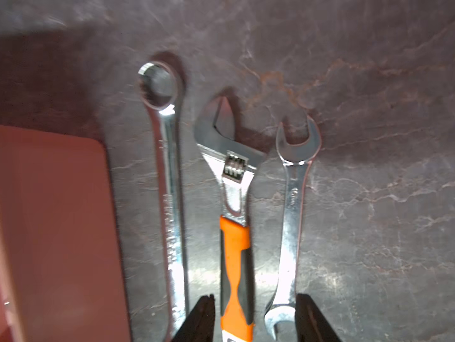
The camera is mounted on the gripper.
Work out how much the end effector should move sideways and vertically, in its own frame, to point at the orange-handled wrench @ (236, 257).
left 0.013m, down 0.035m

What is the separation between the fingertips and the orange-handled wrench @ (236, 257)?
roughly 0.076m

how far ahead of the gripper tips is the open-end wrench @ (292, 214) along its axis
roughly 0.079m

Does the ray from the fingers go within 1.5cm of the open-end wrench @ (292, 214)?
no

